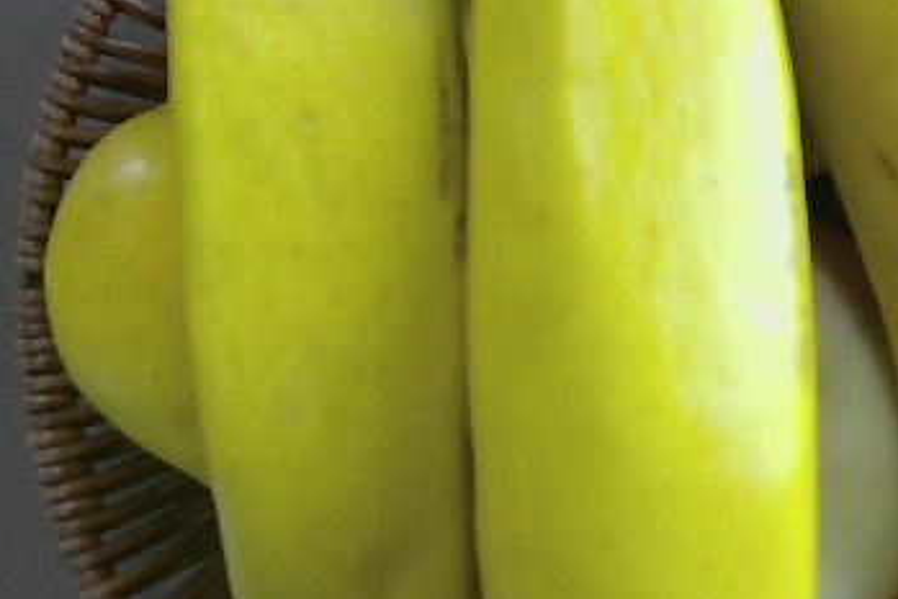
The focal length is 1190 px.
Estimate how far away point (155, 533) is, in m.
0.23
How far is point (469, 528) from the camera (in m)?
0.15
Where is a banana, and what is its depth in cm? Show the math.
Pixel: (631, 325)
Opposite edges: (468, 236), (802, 227)
Apparent size = sqrt((802 - 468)**2 + (236 - 227)**2) = 334 px
Physical size ~ 3.9 cm
Depth = focal length * physical size / apparent size = 1190 * 3.9 / 334 = 13.9 cm
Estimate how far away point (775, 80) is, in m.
0.14
